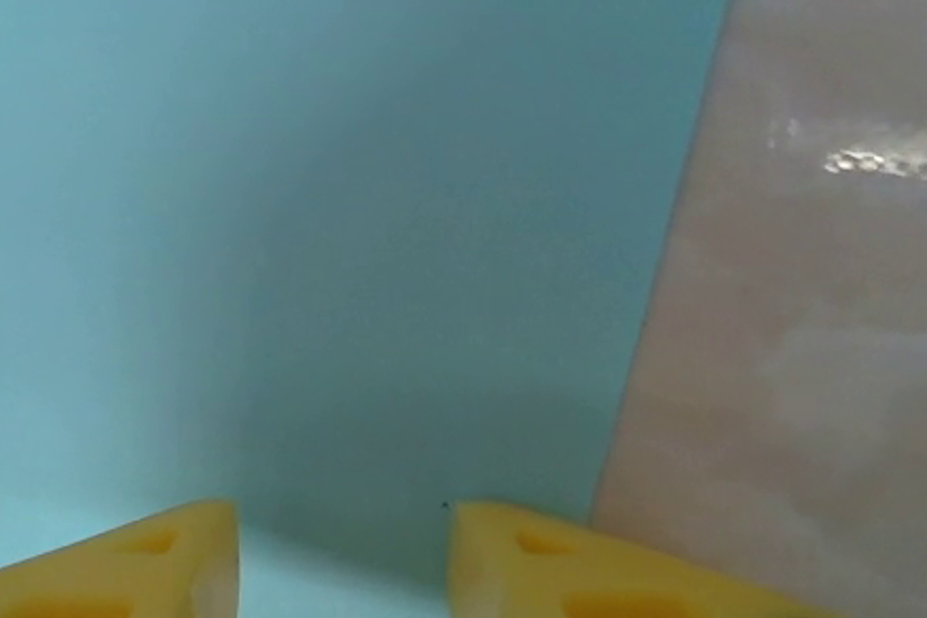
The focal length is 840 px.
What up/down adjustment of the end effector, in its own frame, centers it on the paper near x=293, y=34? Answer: 0.053 m up
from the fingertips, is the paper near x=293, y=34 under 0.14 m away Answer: yes
